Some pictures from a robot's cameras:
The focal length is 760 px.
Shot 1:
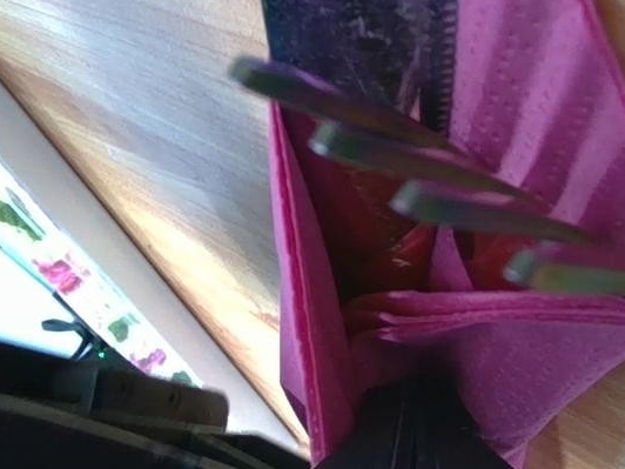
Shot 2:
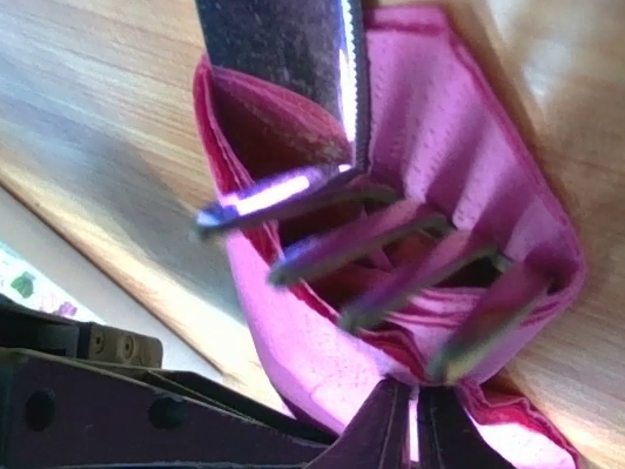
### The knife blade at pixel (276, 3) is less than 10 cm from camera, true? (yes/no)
Yes.

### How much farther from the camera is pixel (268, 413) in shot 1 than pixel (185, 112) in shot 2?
21.9 cm.

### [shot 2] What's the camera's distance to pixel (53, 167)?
20.6 cm.

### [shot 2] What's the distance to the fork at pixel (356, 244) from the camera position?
9.5 cm.

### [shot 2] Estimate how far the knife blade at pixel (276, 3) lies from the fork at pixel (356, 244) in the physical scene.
3.1 cm.

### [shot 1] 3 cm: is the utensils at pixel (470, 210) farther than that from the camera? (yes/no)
Yes.

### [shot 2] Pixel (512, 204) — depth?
8.3 cm.

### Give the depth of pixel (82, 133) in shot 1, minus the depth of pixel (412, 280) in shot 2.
11.7 cm.

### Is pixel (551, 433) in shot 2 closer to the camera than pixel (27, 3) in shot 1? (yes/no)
Yes.

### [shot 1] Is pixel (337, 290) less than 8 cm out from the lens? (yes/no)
No.

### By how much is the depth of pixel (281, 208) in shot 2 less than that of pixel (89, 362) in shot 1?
5.9 cm.

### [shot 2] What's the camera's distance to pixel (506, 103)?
7.1 cm.

